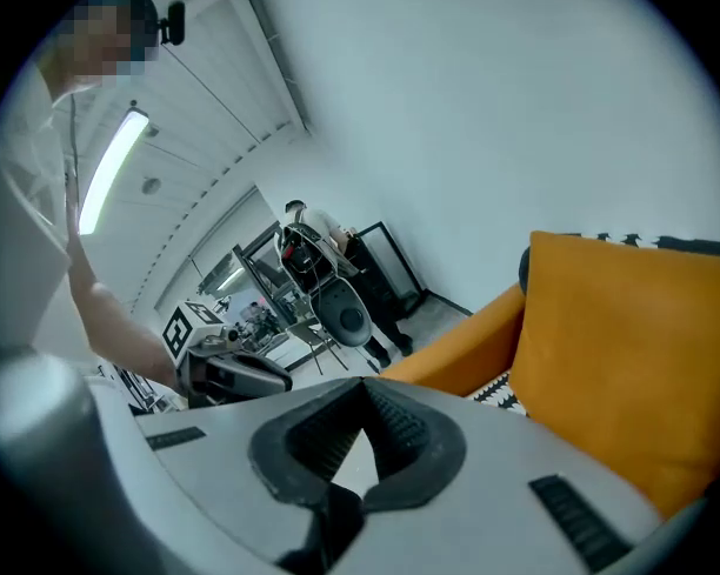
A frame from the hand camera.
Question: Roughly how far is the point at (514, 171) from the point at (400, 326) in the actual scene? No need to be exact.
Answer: ~158 cm

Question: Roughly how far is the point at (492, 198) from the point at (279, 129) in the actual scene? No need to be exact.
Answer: ~249 cm

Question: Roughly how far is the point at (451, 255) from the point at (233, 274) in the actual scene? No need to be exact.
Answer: ~285 cm

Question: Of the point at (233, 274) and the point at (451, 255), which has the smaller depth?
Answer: the point at (451, 255)

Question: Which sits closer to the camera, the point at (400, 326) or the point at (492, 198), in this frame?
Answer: the point at (492, 198)

